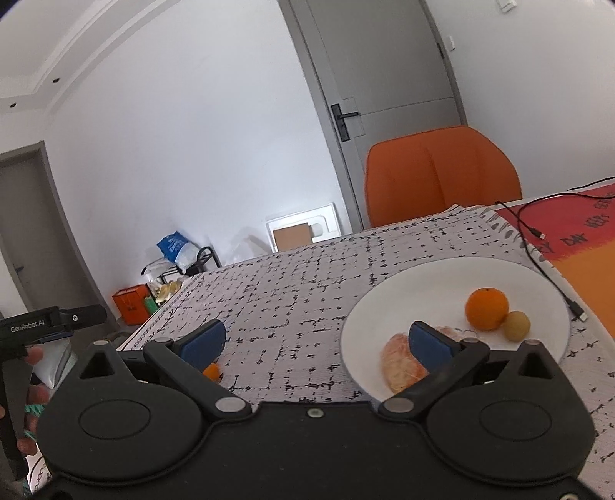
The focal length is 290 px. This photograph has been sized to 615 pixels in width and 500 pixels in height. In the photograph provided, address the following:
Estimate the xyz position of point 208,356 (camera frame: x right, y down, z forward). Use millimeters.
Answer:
(-45, 43, 110)

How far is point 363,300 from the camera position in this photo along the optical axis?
288 mm

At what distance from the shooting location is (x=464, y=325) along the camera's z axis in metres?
0.246

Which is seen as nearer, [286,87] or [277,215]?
[286,87]

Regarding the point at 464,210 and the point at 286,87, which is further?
the point at 286,87

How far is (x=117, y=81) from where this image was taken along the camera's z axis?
1547mm

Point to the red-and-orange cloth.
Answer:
(577, 239)

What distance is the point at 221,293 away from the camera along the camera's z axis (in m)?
0.512

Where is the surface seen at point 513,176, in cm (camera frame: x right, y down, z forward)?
(56.2, -22.0, 65.3)

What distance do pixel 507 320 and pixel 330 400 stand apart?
0.170 metres

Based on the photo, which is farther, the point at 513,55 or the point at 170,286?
the point at 170,286

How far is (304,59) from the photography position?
4.706 ft

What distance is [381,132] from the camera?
1.567 m

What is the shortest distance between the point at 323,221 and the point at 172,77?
149.6cm

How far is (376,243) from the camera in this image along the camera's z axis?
49.9 cm

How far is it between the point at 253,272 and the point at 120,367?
0.505 metres

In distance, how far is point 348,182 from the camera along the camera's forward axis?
1.715m

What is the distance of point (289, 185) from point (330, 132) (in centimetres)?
42.5
